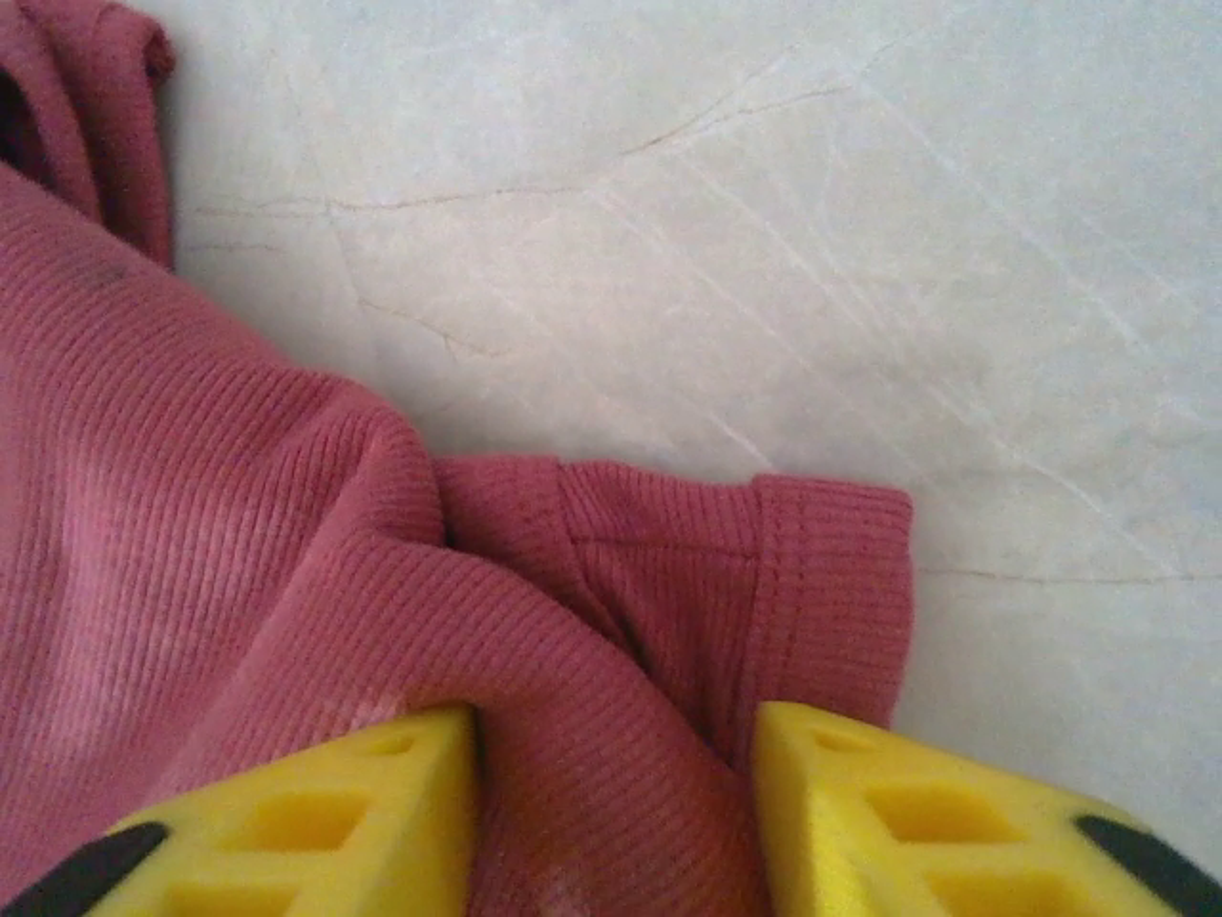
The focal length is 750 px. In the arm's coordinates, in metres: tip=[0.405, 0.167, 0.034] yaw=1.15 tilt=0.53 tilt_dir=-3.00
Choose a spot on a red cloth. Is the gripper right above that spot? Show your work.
Red cloth: pixel (249, 572)
Spot straight below the gripper: (614, 744)
Gap right in the image ≈ -0.049 m
Gap up in the image ≈ 0.021 m
Image right, in the arm's axes = (cos(yaw), sin(yaw)) = (cos(1.15), sin(1.15)) = (0.408, 0.913)
Image up, in the arm's axes = (-sin(yaw), cos(yaw)) = (-0.913, 0.408)
Move = gap right × image right + gap up × image up = -0.049 × (0.408, 0.913) + 0.021 × (-0.913, 0.408) = (-0.039, -0.036) m
Goal = tip + move = (0.405, 0.167) + (-0.039, -0.036) = (0.366, 0.131) m
Length of the move = √((-0.039)² + (-0.036)²) = 0.053 m
Lined up (within 0.02 m)? 0.053 ≥ 0.02, so no
